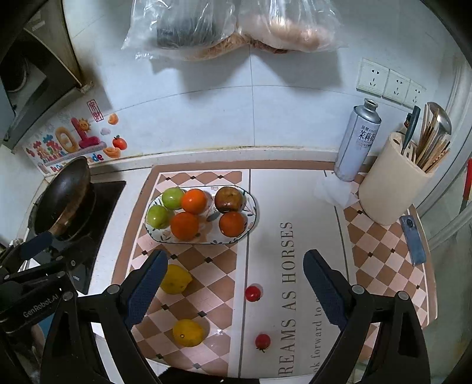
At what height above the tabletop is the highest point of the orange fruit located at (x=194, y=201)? 66 mm
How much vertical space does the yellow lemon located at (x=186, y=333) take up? 58 mm
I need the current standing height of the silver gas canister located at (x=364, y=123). 229 mm
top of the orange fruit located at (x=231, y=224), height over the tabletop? 62 mm
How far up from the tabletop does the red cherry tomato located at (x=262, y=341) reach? 25 mm
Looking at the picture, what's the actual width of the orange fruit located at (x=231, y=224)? 51 mm
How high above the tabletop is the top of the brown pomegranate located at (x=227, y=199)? 64 mm
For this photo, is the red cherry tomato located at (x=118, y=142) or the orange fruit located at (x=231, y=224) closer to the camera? the orange fruit
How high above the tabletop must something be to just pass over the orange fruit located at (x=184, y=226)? 58 mm
